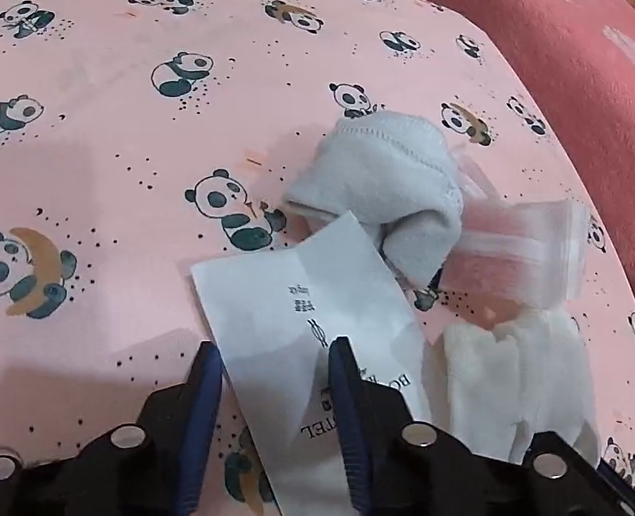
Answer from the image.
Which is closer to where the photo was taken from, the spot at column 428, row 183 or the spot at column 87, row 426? spot at column 87, row 426
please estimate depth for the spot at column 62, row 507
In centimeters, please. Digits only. 6.0
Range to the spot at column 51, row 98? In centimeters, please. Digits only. 14.5
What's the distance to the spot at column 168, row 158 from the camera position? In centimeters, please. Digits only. 15.2
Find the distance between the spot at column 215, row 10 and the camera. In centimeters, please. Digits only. 20.3
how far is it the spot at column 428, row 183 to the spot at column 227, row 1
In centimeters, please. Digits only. 16.4
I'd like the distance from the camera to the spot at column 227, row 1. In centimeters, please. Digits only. 21.1
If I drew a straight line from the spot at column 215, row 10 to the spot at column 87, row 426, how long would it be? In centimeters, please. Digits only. 20.5
